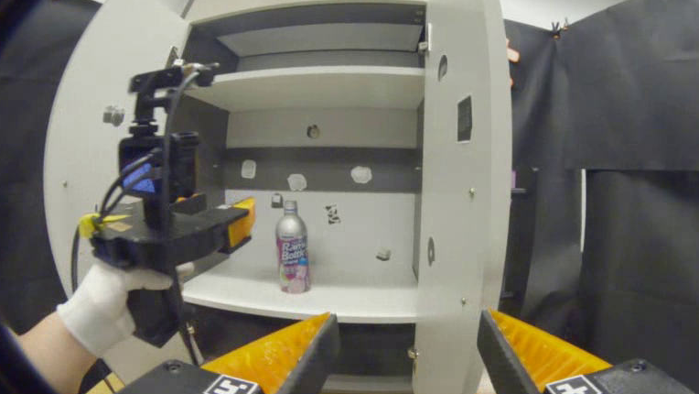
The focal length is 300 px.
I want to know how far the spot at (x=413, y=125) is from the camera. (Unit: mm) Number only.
708
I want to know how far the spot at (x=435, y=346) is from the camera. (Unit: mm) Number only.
310
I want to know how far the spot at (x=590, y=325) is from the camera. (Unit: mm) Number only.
665
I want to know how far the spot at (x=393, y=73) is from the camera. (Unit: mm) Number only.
444
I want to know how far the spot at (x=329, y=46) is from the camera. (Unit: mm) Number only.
671
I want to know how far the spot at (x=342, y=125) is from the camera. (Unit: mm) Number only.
725
